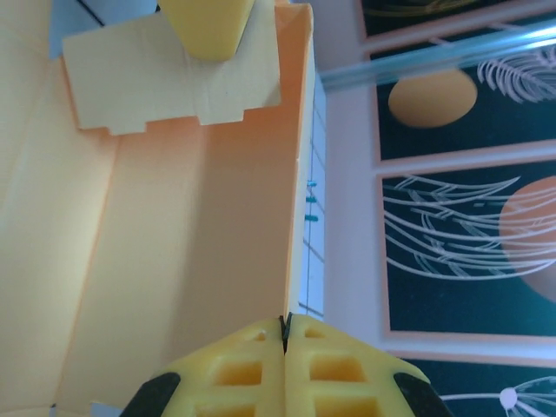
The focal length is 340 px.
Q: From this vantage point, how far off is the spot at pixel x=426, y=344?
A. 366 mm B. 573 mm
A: B
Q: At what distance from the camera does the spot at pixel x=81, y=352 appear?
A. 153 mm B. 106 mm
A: A
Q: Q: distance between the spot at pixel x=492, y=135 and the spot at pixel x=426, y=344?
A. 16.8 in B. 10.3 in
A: A
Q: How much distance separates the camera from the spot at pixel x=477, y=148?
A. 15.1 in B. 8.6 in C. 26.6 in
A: C
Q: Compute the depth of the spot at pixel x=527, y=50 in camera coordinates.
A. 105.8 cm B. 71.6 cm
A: B
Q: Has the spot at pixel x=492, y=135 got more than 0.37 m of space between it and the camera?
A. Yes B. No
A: A
